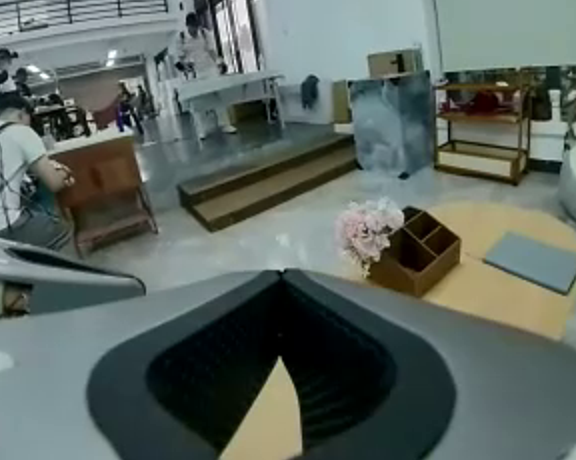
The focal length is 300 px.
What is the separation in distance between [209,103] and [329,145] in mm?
1406

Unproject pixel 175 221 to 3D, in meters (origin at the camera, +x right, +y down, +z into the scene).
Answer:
(-0.847, -0.040, 2.250)

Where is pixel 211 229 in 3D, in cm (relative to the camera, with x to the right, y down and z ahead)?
(-50.7, 0.6, 202.1)

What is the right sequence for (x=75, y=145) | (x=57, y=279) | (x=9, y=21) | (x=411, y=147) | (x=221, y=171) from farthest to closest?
(x=9, y=21) → (x=221, y=171) → (x=411, y=147) → (x=75, y=145) → (x=57, y=279)

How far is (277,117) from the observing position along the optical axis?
3738mm

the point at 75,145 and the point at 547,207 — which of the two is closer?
the point at 547,207

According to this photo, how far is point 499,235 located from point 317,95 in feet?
9.025

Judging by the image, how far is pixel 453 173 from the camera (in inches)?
83.13

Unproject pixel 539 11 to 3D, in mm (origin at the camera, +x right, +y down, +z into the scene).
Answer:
(1732, -1292, 1305)

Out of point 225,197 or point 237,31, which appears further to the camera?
point 237,31

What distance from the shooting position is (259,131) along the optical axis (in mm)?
3460

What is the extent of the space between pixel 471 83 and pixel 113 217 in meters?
2.912

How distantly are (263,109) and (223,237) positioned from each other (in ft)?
8.905

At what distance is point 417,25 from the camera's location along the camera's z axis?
1908 mm

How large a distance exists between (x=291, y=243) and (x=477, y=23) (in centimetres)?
209.4

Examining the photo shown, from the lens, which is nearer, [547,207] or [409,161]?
[547,207]

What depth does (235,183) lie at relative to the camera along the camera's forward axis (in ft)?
7.611

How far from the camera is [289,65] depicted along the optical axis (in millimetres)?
3388

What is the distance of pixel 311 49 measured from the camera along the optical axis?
2958 mm

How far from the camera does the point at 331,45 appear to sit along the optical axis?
2.710 metres

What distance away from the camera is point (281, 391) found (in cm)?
54.8

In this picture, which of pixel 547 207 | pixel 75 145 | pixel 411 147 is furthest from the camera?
pixel 411 147

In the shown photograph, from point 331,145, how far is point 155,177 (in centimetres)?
160.6
